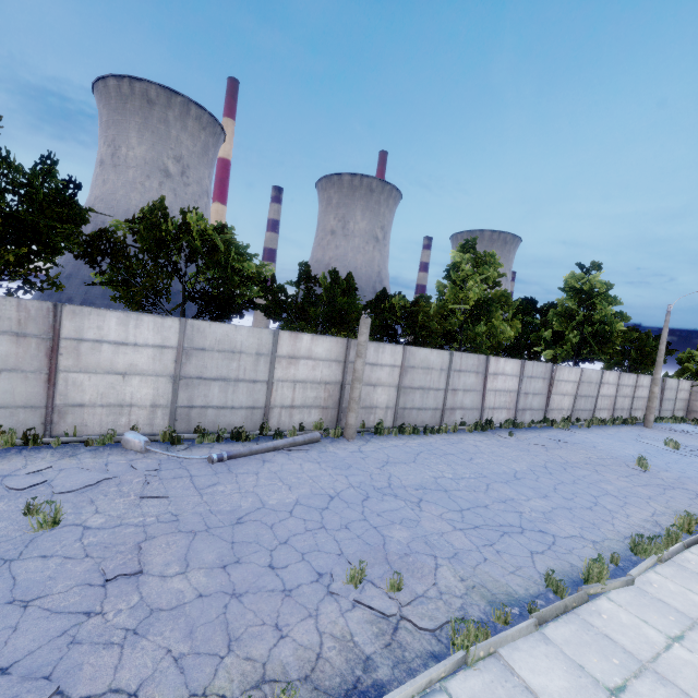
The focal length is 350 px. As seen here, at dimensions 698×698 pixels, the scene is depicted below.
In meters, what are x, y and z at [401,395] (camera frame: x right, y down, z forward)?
(2.37, 2.07, 15.61)

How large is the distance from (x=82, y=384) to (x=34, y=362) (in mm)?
1196

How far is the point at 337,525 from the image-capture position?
7301 millimetres

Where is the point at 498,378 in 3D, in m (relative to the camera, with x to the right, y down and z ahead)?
(8.15, 1.63, 18.97)

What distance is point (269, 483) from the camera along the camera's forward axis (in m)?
8.74

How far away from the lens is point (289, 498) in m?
8.12

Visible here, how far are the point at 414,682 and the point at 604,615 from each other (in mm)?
3862

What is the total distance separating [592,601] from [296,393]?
9766 millimetres

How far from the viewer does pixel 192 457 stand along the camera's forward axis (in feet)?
30.3

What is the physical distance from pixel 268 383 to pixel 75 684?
9.10 meters

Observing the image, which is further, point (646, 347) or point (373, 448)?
point (646, 347)

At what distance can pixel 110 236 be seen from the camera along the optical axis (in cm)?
1445

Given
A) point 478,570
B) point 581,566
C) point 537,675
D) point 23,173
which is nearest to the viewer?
point 537,675

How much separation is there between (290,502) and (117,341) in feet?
22.5

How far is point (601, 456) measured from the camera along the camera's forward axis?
51.5ft

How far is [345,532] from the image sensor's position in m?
7.06

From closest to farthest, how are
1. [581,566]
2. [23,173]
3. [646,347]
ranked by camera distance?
[581,566], [23,173], [646,347]

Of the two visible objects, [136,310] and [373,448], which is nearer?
[373,448]

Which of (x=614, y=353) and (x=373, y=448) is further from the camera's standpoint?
(x=614, y=353)

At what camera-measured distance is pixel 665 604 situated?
620 centimetres

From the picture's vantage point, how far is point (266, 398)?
1250 centimetres

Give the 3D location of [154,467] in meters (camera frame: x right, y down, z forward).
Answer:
(-4.85, 2.95, 8.70)

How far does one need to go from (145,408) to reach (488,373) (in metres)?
15.7
